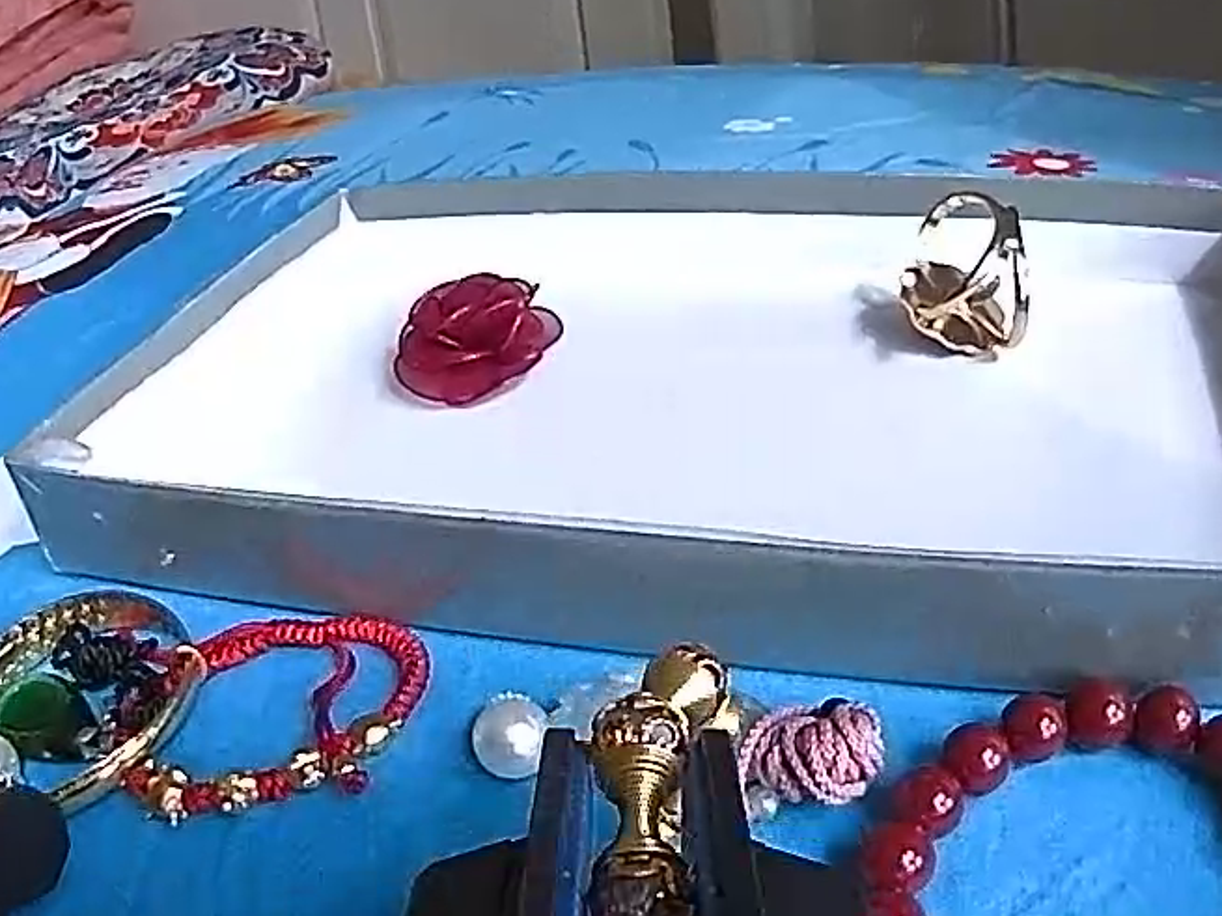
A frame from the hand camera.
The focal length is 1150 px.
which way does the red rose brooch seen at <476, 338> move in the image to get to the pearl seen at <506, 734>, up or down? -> down
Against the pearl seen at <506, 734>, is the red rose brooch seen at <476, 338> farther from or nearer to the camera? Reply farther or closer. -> farther
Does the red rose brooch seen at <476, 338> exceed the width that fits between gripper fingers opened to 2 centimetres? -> yes
